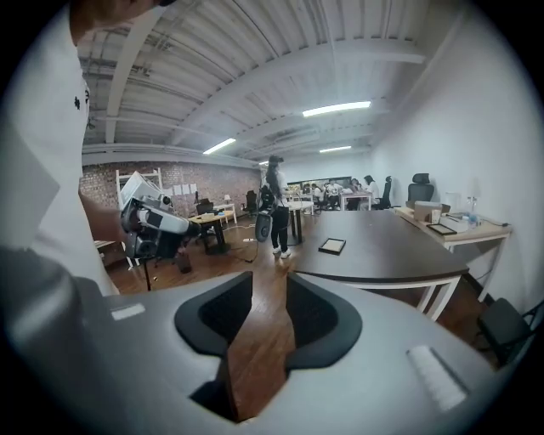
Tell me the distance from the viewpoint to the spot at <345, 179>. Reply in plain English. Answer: I'd estimate 466 cm.
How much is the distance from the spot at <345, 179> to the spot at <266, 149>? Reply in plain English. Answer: Best guess: 331 cm.
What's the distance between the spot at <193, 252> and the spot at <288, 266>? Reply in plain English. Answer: It comes to 186 cm.
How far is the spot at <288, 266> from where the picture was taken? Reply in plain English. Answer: Close to 160 cm.
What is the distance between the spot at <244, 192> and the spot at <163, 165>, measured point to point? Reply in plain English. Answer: About 323 cm.
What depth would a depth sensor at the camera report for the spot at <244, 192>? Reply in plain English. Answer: 535 cm or so.
